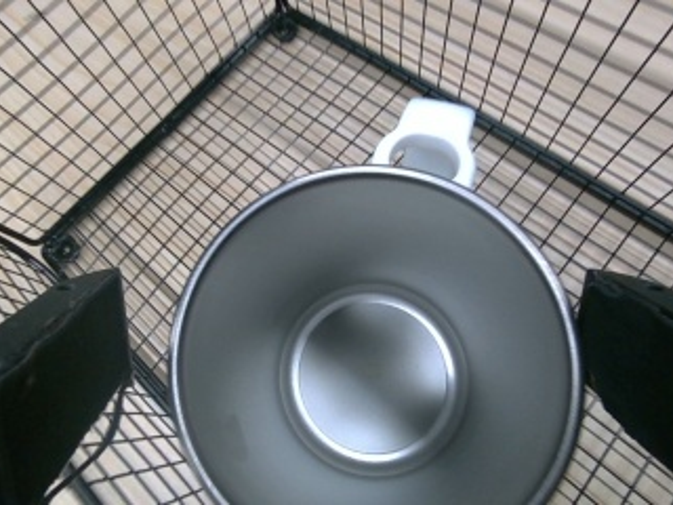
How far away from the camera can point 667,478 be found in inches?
7.20

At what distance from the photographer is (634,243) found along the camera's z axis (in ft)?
0.693

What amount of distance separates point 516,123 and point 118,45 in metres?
0.243

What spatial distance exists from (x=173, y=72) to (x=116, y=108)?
4.0 centimetres

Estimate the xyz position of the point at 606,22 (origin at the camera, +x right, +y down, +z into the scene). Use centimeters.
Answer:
(14.3, -12.2, 25.0)

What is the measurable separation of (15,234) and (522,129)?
259 mm

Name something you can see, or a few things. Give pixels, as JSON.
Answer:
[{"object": "steel cup", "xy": [373, 369]}, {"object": "white handle", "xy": [432, 137]}]

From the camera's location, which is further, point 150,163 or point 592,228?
point 150,163

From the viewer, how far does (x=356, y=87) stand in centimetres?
25.3

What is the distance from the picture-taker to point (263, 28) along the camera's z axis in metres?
0.268

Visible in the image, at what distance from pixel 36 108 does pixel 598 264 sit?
32.3 cm

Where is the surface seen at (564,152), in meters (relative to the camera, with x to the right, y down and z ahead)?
(0.110, -0.048, 0.227)

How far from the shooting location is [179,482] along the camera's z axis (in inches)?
7.73

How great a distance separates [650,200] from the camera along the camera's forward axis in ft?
0.706

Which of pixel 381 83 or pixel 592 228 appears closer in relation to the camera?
pixel 592 228

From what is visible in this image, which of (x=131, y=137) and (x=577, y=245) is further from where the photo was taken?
(x=131, y=137)

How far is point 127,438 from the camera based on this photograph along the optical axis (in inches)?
8.01

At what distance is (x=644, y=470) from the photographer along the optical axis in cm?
18.3
